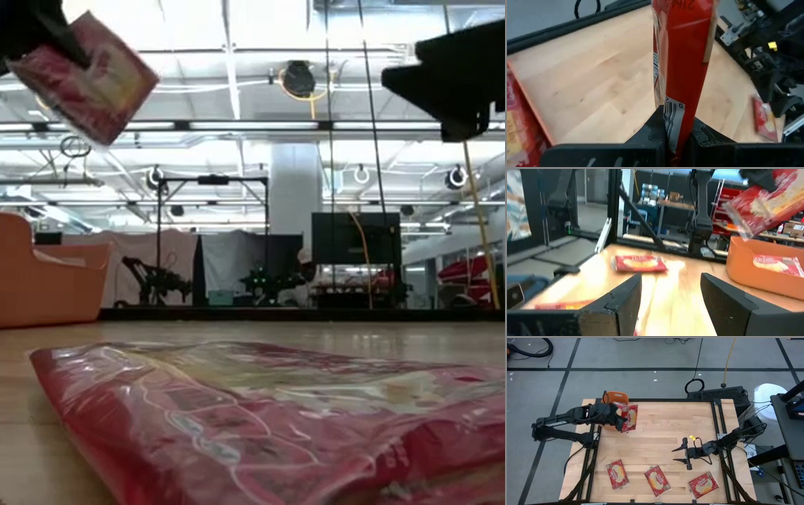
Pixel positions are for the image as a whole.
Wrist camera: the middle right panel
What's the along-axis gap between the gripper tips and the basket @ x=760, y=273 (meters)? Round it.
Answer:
0.28 m.
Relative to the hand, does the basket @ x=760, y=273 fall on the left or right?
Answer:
Right.
